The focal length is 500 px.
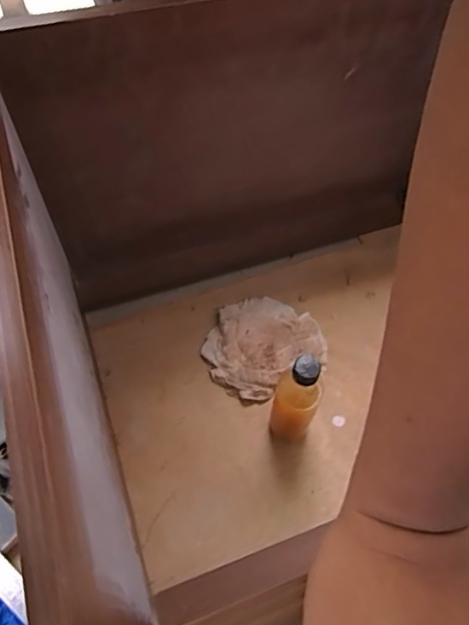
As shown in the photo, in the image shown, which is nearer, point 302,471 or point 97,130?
point 97,130

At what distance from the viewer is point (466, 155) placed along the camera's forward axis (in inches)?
6.35

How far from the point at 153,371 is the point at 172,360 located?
32 mm

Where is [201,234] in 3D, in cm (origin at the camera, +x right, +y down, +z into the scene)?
(-5.2, -12.5, 79.7)

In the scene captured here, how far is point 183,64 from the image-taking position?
22.18 inches

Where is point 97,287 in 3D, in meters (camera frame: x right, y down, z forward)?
(-0.217, -0.039, 0.797)

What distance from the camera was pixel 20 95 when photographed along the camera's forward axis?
0.52m

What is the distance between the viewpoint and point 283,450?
695 millimetres

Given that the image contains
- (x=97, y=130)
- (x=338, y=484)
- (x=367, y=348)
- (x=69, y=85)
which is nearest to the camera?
(x=69, y=85)

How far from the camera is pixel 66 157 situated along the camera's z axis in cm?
60.1

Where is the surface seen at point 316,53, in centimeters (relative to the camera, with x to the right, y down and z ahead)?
(10.2, -32.2, 61.6)

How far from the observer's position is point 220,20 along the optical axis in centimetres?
53.7

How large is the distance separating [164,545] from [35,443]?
1.382 feet

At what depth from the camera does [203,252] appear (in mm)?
825

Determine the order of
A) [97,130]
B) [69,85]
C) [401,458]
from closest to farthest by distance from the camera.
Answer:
[401,458] < [69,85] < [97,130]

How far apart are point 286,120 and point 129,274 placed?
0.34 meters

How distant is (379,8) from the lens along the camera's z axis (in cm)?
58.8

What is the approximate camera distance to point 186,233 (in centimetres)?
79.0

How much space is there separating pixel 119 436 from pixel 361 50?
1.977ft

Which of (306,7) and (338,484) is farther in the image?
(338,484)

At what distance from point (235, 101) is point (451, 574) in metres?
0.57

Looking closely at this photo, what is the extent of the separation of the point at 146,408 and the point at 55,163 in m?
0.35

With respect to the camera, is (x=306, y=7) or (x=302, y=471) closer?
(x=306, y=7)
